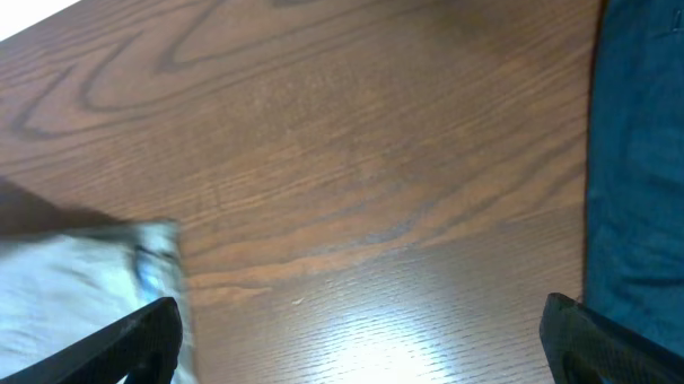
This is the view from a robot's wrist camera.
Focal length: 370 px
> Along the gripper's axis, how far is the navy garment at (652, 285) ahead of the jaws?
14.0cm
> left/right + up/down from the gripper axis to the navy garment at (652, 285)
Right by 21.2cm, down by 9.9cm
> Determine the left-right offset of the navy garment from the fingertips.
Right by 21.2cm
